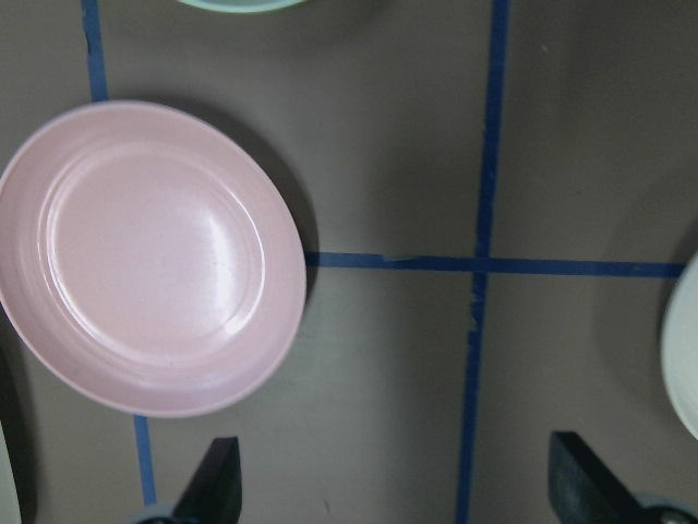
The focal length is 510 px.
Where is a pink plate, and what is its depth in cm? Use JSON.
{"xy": [154, 268], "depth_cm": 37.2}
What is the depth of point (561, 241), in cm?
35.6
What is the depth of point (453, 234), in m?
0.358
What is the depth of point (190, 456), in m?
0.433
